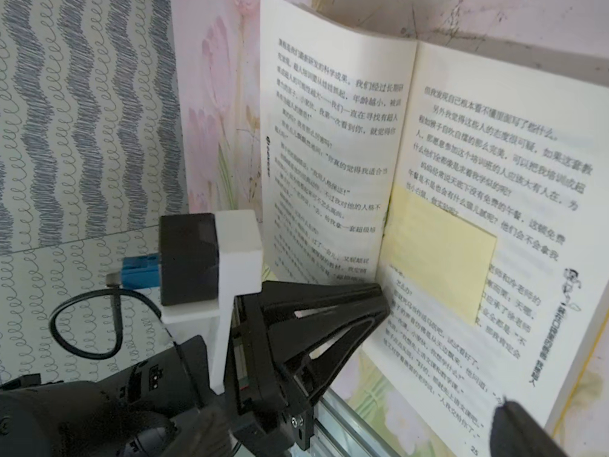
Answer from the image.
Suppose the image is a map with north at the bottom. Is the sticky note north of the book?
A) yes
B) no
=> A
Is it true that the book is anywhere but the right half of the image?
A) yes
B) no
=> B
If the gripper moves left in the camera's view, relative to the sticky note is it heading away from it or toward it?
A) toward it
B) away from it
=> B
